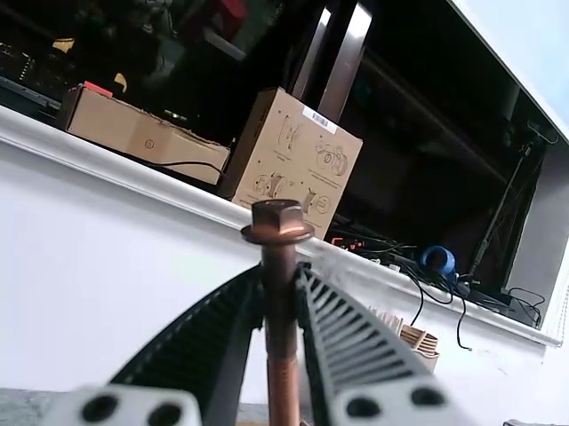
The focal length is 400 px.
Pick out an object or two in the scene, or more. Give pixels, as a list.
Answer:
- bolt [280, 293]

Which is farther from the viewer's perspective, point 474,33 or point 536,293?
point 536,293

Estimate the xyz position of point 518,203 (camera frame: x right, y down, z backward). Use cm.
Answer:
(66.2, -2.8, -114.0)

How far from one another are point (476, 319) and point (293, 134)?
576 millimetres

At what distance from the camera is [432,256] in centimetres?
89.7

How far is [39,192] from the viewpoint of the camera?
0.397 meters

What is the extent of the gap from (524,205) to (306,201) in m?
0.834

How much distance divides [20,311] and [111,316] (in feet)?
0.288

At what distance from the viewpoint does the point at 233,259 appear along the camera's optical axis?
0.533 m

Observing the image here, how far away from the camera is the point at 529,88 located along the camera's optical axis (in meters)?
0.905

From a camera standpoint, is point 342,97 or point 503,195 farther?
point 503,195

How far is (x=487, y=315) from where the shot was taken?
0.847 m

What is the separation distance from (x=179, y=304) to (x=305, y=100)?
37.1 centimetres

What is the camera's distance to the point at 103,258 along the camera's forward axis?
0.440 metres

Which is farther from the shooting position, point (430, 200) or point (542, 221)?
point (542, 221)

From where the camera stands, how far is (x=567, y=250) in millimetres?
1051

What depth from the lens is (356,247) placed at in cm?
72.9

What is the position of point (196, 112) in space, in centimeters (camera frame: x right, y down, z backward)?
(-13.8, -15.9, -62.9)
